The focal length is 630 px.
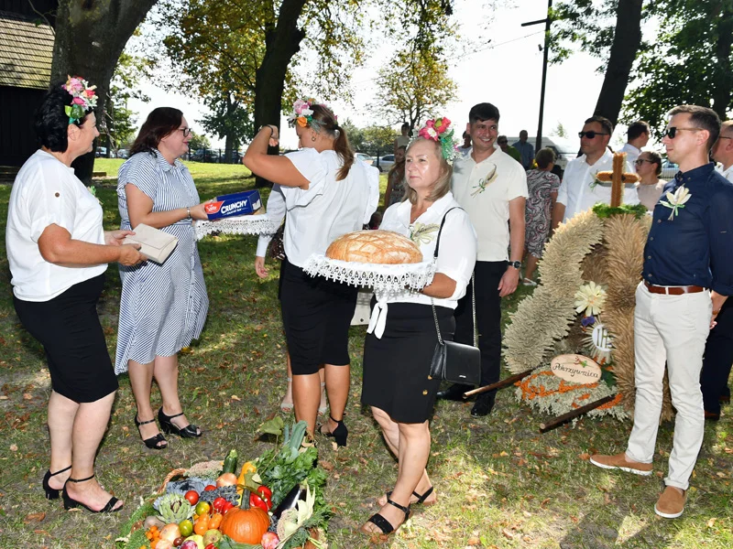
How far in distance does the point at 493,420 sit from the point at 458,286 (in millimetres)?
2510

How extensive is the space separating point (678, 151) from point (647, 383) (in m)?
1.53

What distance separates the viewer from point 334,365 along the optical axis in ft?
14.4

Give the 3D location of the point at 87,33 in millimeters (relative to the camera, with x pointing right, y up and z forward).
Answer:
(-3338, 2889, 7562)

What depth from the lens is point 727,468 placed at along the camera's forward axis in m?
4.63

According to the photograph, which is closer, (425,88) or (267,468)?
(267,468)

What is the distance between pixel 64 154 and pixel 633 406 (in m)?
4.37

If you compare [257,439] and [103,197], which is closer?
[257,439]

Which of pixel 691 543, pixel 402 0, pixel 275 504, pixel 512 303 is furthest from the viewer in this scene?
pixel 402 0

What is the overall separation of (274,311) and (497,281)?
4.02 meters

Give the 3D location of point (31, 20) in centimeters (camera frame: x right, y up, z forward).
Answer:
(-1241, 942, 2342)

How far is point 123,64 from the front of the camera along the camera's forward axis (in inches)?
1448

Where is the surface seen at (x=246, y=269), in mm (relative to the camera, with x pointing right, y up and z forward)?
(-2088, 87, 10953)

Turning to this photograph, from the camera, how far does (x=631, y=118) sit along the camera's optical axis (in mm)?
24547

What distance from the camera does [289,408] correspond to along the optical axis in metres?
5.32

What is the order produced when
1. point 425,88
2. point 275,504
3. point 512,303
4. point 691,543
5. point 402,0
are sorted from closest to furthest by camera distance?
point 275,504, point 691,543, point 512,303, point 402,0, point 425,88

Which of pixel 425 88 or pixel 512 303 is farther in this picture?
pixel 425 88

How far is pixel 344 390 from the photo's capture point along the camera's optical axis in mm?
4543

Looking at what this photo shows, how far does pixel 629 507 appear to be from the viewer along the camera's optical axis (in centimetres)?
404

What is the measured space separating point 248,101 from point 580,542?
3642 centimetres

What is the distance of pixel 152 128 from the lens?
4.16 m

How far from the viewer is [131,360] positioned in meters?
4.32

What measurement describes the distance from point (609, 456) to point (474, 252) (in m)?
2.27
